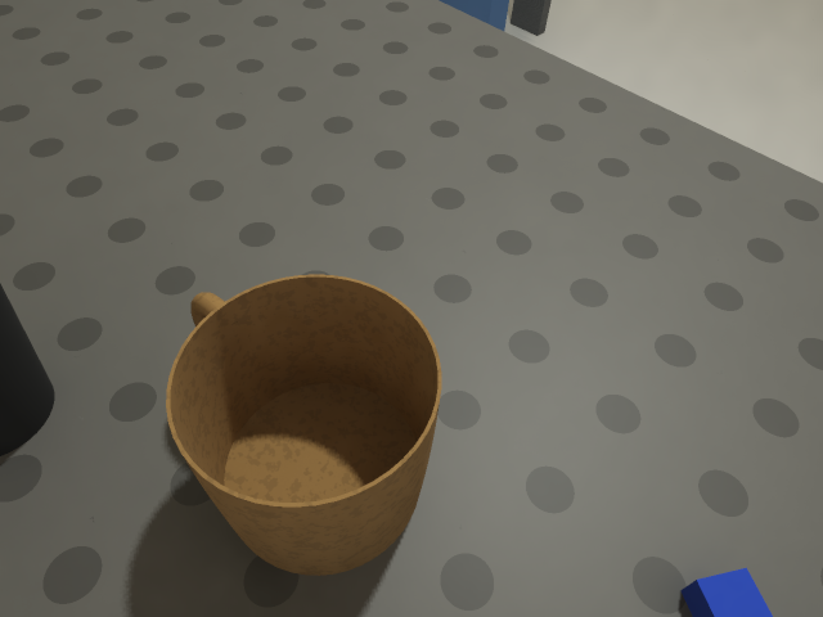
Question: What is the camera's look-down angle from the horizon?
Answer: approximately 51°

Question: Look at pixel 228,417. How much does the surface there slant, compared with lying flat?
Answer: approximately 87°

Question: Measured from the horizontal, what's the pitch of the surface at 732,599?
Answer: approximately 0°

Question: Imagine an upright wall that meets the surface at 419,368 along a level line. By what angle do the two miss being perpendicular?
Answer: approximately 89°

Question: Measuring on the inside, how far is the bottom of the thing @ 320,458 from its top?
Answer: approximately 7.9 cm

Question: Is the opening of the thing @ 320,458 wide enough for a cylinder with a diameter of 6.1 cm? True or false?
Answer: true

